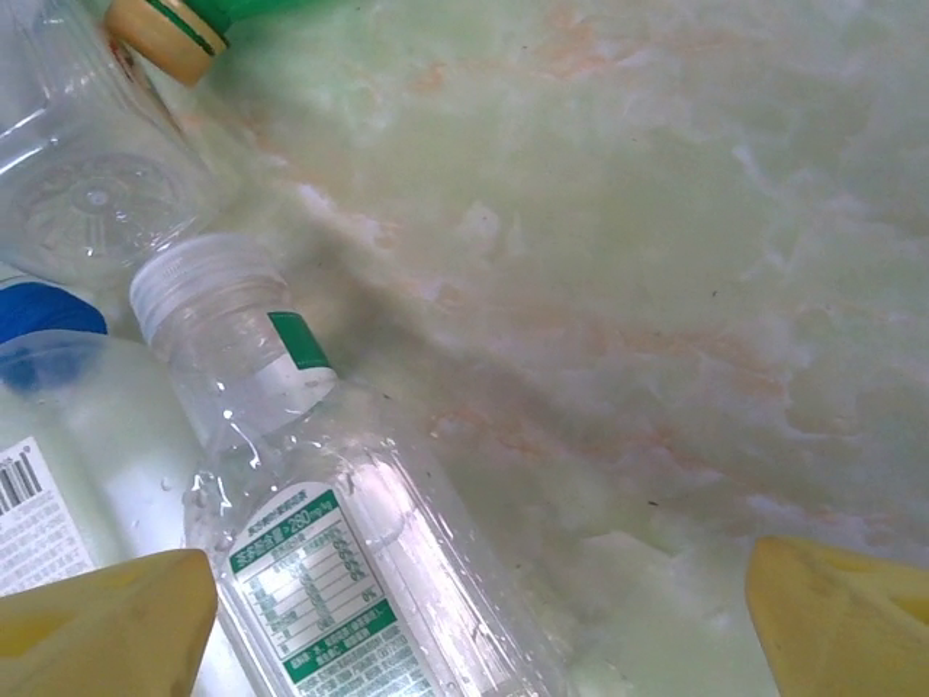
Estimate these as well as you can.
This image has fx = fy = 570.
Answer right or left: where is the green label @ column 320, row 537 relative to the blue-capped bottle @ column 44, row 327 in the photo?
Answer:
Right.
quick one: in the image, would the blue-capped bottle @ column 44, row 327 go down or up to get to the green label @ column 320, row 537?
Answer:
Down.
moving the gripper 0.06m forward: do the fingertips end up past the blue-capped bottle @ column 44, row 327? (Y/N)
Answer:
N.
